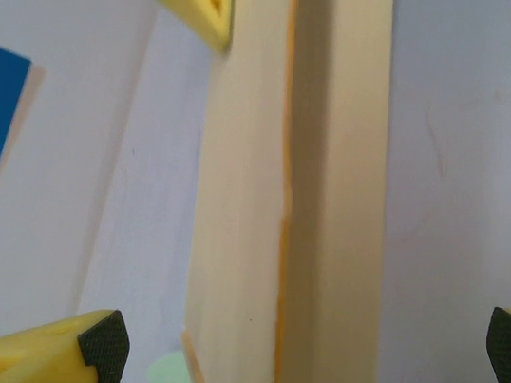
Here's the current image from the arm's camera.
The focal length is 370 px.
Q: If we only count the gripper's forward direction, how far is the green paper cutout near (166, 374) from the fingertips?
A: 0.145 meters.
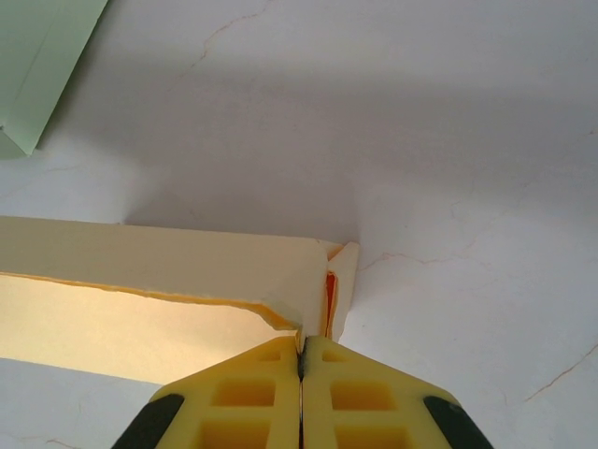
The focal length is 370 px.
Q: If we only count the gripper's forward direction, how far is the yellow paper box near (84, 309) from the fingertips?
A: 0.015 meters.
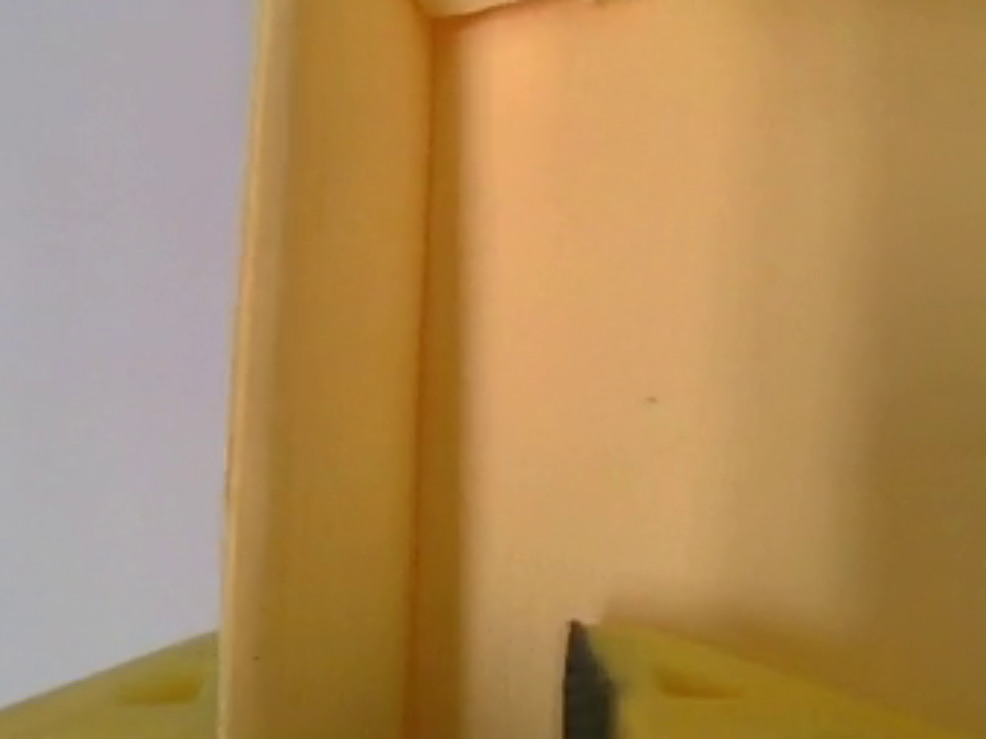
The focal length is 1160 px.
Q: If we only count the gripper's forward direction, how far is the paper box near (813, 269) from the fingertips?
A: 0.032 meters.
